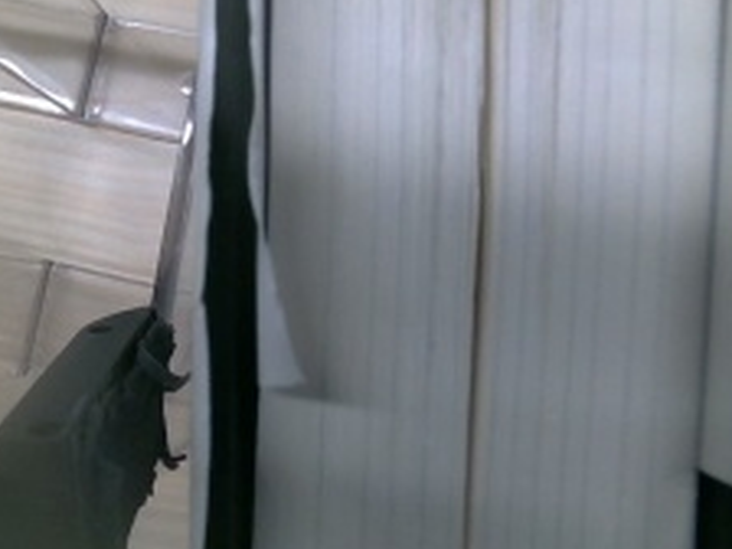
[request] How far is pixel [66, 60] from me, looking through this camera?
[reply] 10.7 inches.
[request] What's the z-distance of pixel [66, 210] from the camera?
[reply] 10.5 inches.
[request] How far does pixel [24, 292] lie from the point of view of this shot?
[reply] 10.5 inches.
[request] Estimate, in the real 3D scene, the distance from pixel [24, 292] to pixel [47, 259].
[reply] 0.6 inches.
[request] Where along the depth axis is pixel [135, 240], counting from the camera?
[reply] 10.5 inches.
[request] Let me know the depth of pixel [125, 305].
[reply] 10.5 inches.
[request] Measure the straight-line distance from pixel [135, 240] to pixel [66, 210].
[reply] 1.2 inches.
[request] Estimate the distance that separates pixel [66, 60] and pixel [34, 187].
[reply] 2.0 inches.
